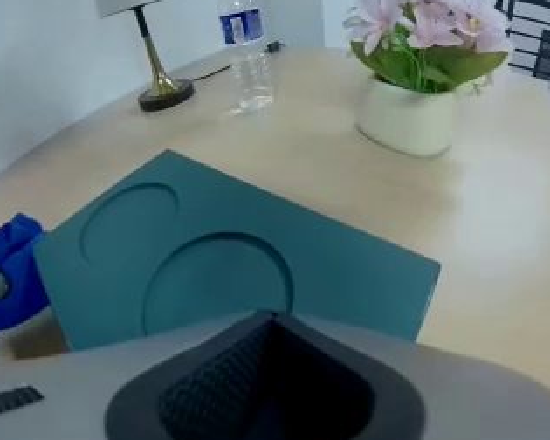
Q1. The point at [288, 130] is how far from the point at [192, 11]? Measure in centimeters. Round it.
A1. 71cm.

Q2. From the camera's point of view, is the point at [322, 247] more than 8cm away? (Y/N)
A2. Y.

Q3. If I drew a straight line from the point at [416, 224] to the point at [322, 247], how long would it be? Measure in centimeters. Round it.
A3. 13cm.

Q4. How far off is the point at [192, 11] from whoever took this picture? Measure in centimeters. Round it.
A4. 69cm.

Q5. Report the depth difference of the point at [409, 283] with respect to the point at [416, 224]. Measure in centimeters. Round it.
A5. -11cm.

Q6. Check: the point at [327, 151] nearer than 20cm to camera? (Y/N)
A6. N.

